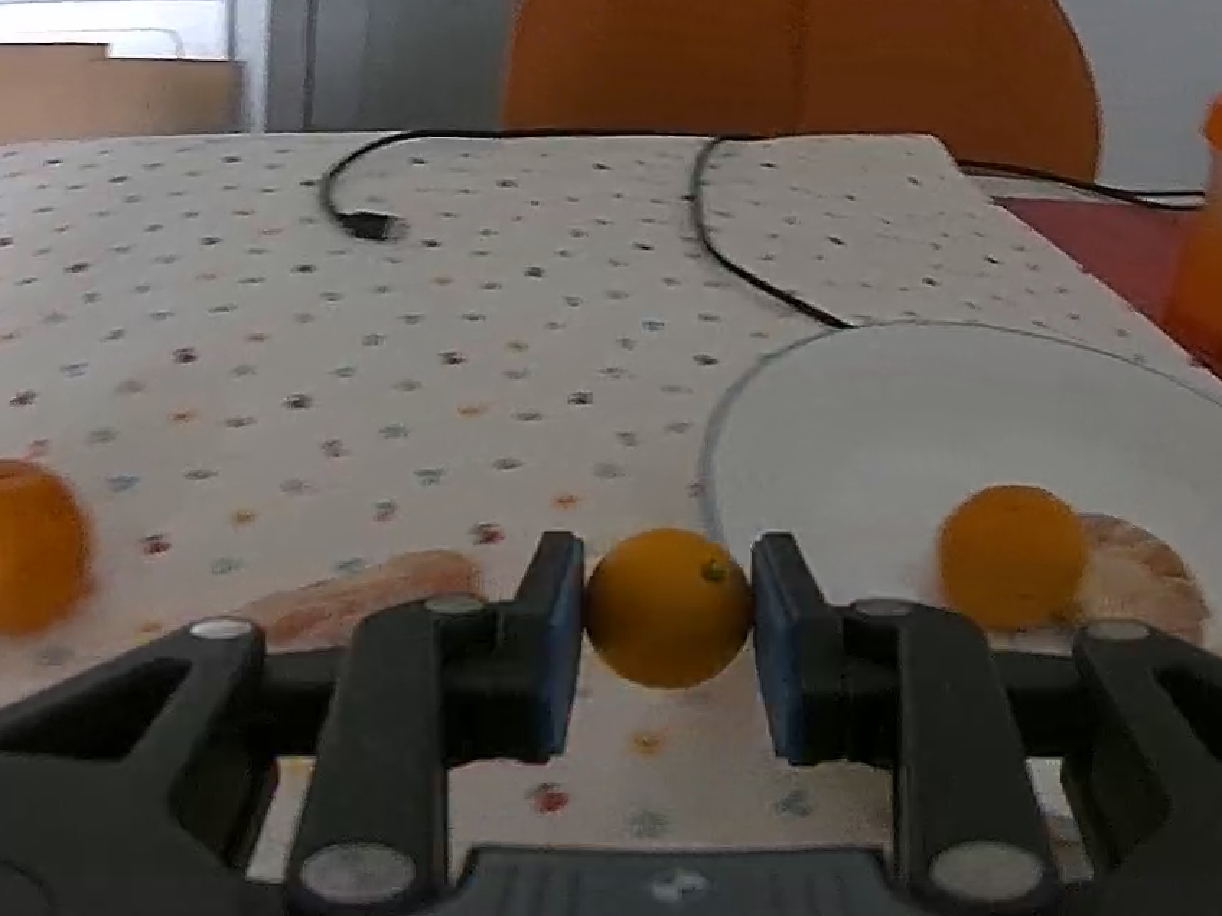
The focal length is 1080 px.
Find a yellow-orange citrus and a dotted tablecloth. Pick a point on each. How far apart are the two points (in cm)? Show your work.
Yellow-orange citrus: pixel (668, 608), depth ≈ 13.6 cm
Dotted tablecloth: pixel (110, 323), depth ≈ 33.1 cm
Difference in the image plane ≈ 19.6 cm
Depth difference = 33.1 - 13.6 = 19.5 cm
Total distance = sqrt(difference in the image plane^2 + depth difference^2) = sqrt(19.6^2 + 19.5^2) = 27.6 cm
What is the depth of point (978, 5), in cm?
80.5
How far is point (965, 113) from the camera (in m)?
0.811
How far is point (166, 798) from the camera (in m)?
0.064
